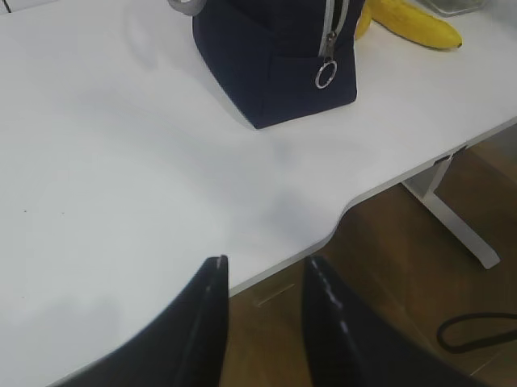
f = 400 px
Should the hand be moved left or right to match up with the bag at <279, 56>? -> right
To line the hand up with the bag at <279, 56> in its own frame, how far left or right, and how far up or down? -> right 16 millimeters and up 47 millimeters
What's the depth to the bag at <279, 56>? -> 389 millimeters
